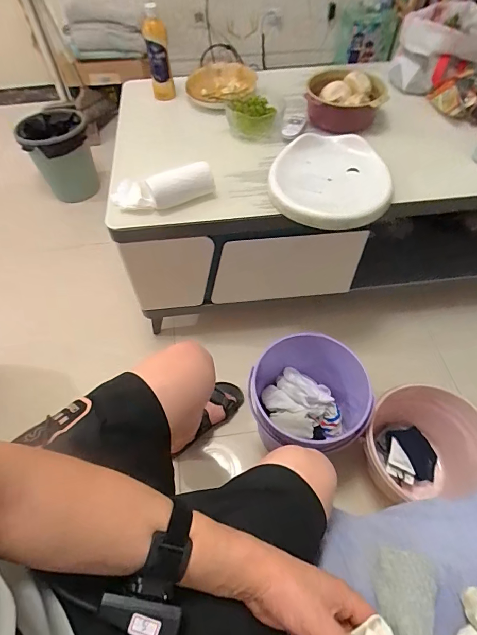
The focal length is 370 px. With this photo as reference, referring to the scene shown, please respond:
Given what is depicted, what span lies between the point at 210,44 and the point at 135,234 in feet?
5.81

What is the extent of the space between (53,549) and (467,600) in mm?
427

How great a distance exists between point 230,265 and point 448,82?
0.79 metres

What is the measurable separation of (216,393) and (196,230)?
0.45 meters

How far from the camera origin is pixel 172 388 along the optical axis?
52.7 cm

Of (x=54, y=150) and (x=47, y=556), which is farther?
(x=54, y=150)

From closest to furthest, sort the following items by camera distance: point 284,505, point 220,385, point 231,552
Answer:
1. point 231,552
2. point 284,505
3. point 220,385

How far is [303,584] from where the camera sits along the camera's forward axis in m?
0.33

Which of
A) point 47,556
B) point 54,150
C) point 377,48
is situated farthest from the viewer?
point 377,48

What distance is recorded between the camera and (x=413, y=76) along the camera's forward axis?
1068 millimetres

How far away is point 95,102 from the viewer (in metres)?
1.94

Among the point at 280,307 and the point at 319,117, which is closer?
the point at 319,117

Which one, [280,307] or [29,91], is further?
[29,91]

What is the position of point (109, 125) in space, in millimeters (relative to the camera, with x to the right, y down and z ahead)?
(-634, -945, 1821)

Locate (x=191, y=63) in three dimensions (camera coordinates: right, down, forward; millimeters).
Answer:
(-292, -1577, 2295)

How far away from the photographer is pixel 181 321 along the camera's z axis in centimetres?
113.0

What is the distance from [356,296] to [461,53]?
0.70 meters

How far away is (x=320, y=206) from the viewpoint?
794 mm

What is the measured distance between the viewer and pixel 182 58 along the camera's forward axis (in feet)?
7.28

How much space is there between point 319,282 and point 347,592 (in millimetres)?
771

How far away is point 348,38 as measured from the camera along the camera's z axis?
5.962 feet

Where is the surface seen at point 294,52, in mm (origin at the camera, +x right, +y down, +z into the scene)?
(303, -1437, 2010)

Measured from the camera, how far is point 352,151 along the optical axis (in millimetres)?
844
